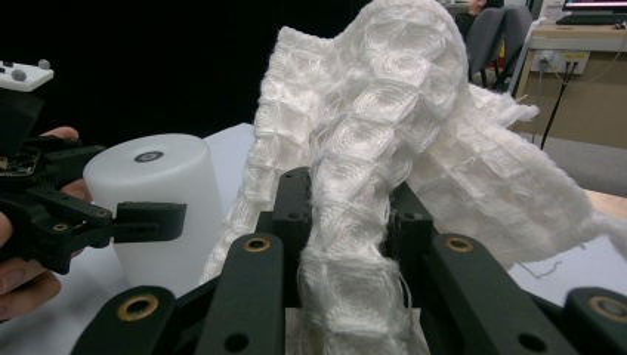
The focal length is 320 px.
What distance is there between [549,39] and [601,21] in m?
0.265

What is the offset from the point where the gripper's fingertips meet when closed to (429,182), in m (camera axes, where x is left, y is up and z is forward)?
(-0.032, 0.005, 0.001)

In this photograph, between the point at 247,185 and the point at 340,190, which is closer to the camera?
the point at 340,190

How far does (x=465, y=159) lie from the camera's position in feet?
0.350

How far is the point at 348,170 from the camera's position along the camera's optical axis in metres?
0.083

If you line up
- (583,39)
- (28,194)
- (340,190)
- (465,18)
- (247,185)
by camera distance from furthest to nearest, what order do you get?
(465,18) > (583,39) > (28,194) > (247,185) > (340,190)

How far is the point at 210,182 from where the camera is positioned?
23.8 centimetres

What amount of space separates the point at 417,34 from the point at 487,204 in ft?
0.196

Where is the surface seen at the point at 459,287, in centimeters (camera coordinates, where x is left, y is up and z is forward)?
(-2.8, -2.1, 6.0)

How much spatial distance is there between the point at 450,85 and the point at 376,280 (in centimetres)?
6.0

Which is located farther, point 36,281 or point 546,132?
point 546,132

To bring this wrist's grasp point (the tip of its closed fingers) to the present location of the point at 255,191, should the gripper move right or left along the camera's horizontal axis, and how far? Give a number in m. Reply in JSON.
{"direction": "left", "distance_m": 0.032}

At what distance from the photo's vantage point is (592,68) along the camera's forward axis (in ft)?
3.949

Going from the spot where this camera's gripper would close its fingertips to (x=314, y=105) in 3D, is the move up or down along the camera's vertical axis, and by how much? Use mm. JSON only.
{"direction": "up", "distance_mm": 39}

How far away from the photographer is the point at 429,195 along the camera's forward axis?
115 mm

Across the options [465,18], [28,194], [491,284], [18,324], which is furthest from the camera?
[465,18]

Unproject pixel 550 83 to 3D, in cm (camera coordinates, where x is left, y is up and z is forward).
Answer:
(-96.7, 38.0, 129.4)

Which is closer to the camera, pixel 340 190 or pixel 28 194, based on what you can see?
pixel 340 190

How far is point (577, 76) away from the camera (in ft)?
4.052

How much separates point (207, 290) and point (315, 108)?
0.096 metres

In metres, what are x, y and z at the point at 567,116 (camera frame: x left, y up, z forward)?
(-1.040, 0.249, 1.302)

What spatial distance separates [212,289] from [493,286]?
0.056 m

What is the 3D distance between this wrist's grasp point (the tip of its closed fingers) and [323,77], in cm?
6.6

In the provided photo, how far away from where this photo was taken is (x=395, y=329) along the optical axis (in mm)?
74

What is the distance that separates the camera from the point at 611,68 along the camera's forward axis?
1175 millimetres

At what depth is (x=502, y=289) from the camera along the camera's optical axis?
0.194ft

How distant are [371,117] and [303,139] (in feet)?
0.176
